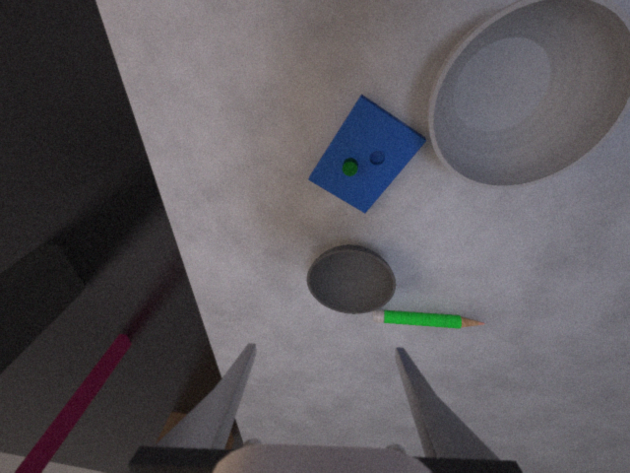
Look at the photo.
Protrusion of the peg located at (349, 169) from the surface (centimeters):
0.9
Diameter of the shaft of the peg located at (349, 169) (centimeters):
1.3
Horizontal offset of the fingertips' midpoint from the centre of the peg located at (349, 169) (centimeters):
0.8
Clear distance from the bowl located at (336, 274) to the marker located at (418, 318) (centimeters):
3.4
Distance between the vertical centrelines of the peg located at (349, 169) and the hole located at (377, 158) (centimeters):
2.4
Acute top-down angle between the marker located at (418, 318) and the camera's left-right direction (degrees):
4
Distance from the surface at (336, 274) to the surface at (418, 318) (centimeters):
11.4
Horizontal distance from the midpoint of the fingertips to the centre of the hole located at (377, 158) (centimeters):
2.7
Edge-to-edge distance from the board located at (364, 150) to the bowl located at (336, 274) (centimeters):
3.4
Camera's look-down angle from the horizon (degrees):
52
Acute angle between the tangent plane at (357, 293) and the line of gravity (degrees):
39
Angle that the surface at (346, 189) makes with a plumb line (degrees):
90
